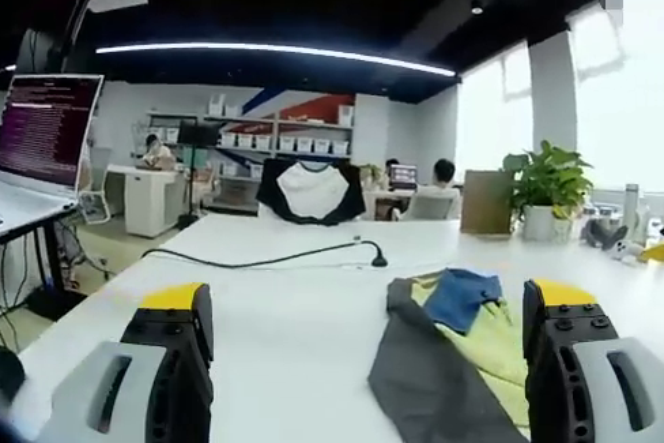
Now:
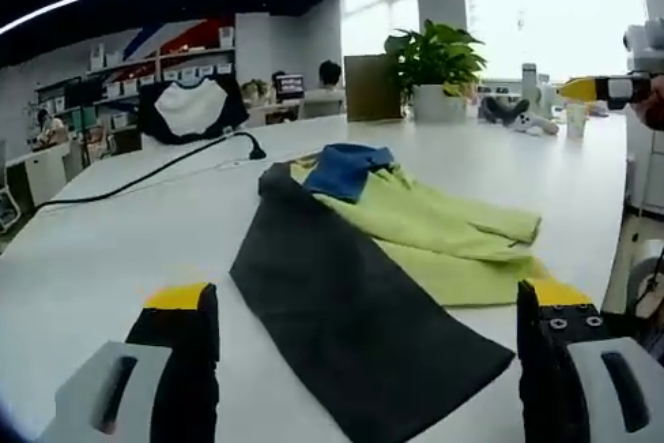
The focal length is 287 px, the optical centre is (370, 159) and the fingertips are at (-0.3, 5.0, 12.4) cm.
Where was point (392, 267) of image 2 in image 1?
[490, 396]
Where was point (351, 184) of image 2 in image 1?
[465, 316]
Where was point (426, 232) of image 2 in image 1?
[521, 370]
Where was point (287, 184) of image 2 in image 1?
[411, 307]
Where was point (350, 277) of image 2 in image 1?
[456, 396]
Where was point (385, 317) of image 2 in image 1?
[480, 427]
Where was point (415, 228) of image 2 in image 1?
[512, 365]
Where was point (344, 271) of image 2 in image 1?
[456, 394]
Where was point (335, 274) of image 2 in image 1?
[449, 395]
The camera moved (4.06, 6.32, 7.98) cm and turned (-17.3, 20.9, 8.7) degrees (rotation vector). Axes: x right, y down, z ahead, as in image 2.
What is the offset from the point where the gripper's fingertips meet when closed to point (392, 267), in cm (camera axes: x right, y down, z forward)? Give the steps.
Same point in image 1: (490, 396)
Lens distortion: too large to triangulate
Depth by eye ≈ 18.9 cm
Right of the camera ≈ 1.5 cm
Down from the camera ≈ 7.5 cm
From the fingertips = (right, down, depth) - fingertips = (1.5, 7.5, 18.9) - (-0.3, 5.0, 12.4) = (1.8, 2.5, 6.5) cm
Is that point where the fingertips would close? no
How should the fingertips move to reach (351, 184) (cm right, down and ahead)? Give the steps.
Same point in image 1: (465, 316)
Lens distortion: too large to triangulate
Depth by eye ≈ 36.4 cm
Right of the camera = (x - centre x) · depth / focal length = (351 - 370) · 36.4 / 287 = -2.4 cm
Down from the camera = (y - centre y) · depth / focal length = (184 - 159) · 36.4 / 287 = 3.2 cm
From the fingertips = (right, down, depth) - fingertips = (-2.4, 3.2, 36.4) - (-0.3, 5.0, 12.4) = (-2.1, -1.8, 24.0) cm
Is that point where the fingertips would close? no
